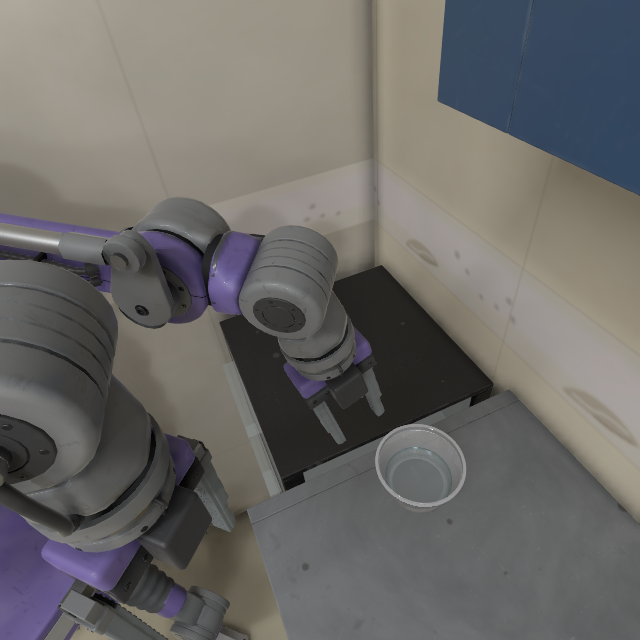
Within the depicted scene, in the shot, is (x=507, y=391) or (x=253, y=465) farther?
(x=253, y=465)

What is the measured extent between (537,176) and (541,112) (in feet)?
1.105

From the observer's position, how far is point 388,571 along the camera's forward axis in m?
0.554

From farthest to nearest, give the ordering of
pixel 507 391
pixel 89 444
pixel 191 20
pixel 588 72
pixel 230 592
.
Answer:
pixel 230 592
pixel 507 391
pixel 191 20
pixel 588 72
pixel 89 444

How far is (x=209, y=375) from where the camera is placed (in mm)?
1080

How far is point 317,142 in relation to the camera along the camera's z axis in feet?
2.712

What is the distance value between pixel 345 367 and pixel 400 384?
393 mm

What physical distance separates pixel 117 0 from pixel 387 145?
0.467 metres

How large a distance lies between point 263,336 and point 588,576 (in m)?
0.628

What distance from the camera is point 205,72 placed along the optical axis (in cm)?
68.4

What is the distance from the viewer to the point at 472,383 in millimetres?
770

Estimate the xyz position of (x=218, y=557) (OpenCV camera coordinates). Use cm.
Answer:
(-32.6, 76.3, 144.4)

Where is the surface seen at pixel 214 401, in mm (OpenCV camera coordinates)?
(-268, 207, 1144)

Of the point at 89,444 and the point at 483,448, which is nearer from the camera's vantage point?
the point at 89,444

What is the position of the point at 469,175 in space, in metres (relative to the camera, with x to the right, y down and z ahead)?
(0.213, -0.206, 0.641)

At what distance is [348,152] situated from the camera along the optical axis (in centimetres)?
86.5

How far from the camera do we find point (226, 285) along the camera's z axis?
13.34 inches

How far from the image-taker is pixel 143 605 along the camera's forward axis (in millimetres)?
887

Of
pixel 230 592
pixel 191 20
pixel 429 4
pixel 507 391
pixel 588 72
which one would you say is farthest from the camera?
pixel 230 592

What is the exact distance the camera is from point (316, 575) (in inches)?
21.97

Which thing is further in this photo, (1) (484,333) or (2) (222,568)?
(2) (222,568)

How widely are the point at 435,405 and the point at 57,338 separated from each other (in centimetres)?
66.4

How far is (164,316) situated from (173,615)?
2.783ft
